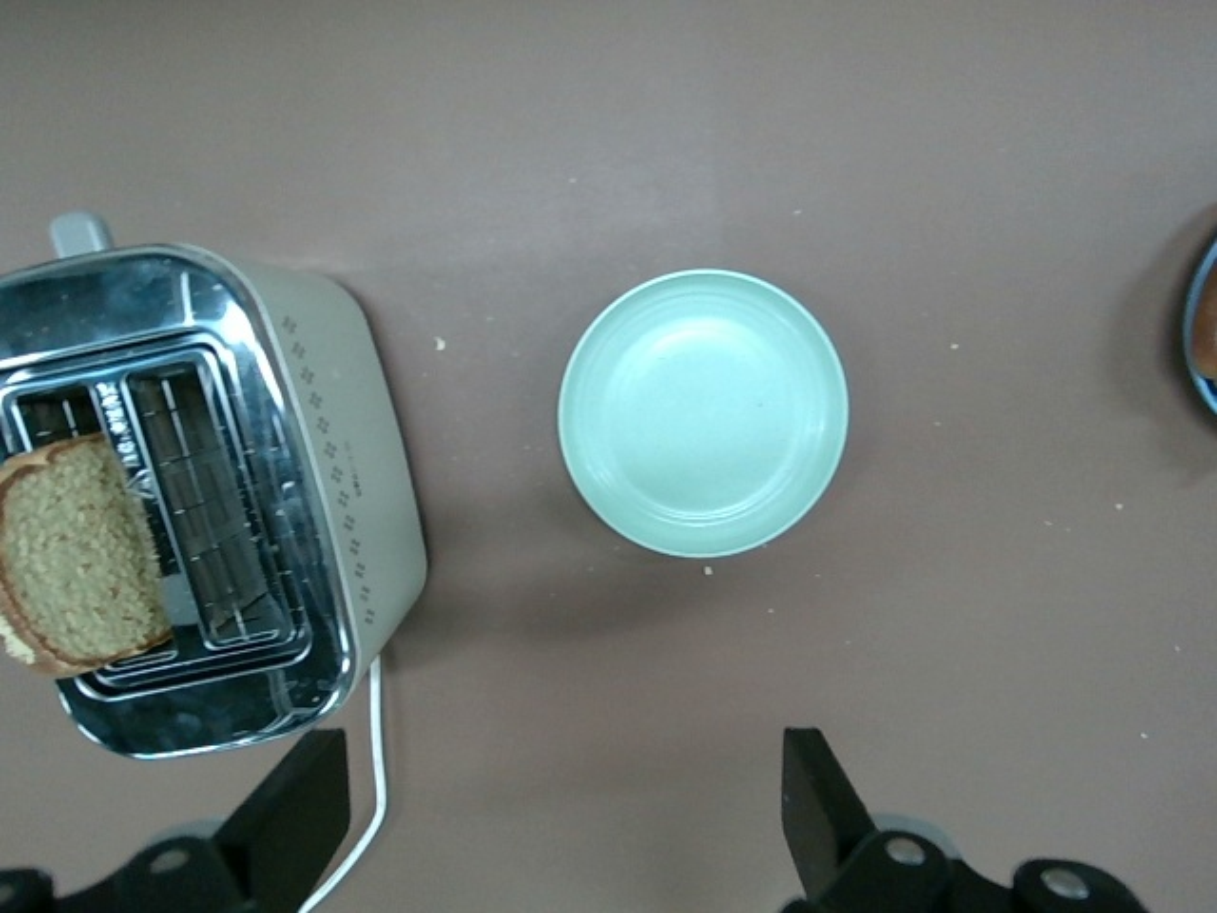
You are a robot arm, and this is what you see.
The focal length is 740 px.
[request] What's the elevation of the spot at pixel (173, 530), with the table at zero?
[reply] 7.0 in
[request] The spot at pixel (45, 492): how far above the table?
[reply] 8.0 in
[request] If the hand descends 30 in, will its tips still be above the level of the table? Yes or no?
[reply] no
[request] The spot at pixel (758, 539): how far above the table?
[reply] 0.9 in
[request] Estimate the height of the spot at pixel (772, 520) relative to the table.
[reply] 0.7 in
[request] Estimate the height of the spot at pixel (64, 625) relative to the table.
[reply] 8.5 in
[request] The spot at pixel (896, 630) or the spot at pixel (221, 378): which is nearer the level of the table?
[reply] the spot at pixel (896, 630)
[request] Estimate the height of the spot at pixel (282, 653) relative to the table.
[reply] 7.1 in
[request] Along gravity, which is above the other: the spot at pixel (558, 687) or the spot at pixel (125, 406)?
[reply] the spot at pixel (125, 406)
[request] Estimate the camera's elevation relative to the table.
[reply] 20.8 in
